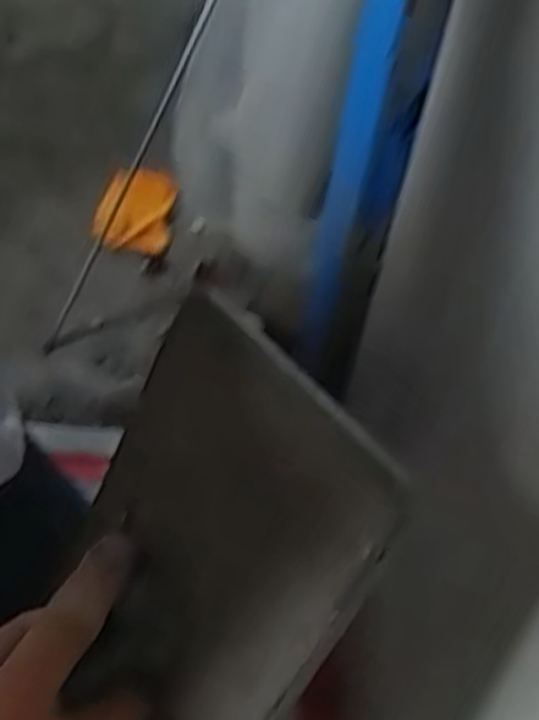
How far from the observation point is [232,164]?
4.654 feet

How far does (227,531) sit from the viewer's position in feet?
1.141

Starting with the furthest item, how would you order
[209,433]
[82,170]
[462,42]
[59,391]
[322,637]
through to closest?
[82,170]
[59,391]
[462,42]
[209,433]
[322,637]

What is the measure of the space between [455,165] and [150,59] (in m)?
1.114

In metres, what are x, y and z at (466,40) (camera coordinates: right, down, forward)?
(0.140, -0.221, 0.680)

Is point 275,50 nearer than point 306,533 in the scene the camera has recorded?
No

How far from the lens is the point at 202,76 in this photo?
4.565 ft

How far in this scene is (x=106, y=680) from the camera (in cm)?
34.7

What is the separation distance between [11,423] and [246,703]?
0.402 meters

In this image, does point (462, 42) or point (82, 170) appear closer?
point (462, 42)

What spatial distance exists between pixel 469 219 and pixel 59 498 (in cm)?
43.1

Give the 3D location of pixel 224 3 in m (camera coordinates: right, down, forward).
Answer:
(-0.063, -0.470, 1.294)

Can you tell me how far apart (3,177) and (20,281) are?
11.29 inches

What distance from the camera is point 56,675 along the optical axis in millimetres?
328

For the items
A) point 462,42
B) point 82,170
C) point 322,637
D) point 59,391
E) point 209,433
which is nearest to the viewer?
point 322,637

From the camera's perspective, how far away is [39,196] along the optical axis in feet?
4.911

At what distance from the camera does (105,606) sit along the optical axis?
34.9 cm

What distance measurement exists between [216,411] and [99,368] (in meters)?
0.905

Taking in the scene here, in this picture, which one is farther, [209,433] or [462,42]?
[462,42]

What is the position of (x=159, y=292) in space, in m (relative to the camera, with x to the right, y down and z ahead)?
(-0.164, -0.090, 1.326)

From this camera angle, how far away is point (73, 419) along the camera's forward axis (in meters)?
1.128

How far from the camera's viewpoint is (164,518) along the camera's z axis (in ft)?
1.230

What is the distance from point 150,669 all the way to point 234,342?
0.486 feet
